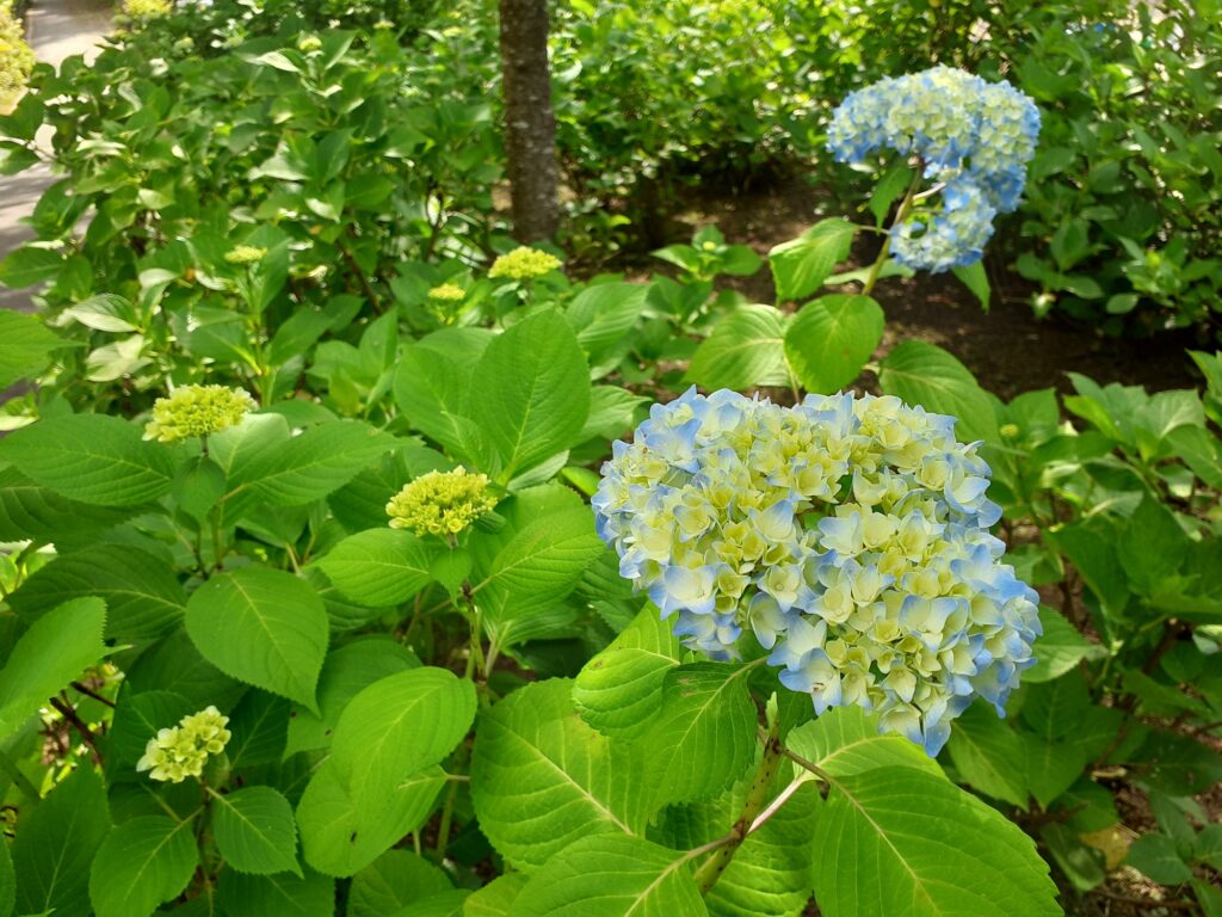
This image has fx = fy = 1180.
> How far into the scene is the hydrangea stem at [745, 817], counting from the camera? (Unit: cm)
54 cm.
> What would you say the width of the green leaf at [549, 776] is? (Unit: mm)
95 mm.
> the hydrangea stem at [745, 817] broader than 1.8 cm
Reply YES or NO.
NO.
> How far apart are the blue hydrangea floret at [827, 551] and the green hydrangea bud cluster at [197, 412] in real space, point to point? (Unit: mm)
361 mm.
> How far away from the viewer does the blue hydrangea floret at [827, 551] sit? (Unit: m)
0.48 m.
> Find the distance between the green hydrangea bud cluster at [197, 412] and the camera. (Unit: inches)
25 in.
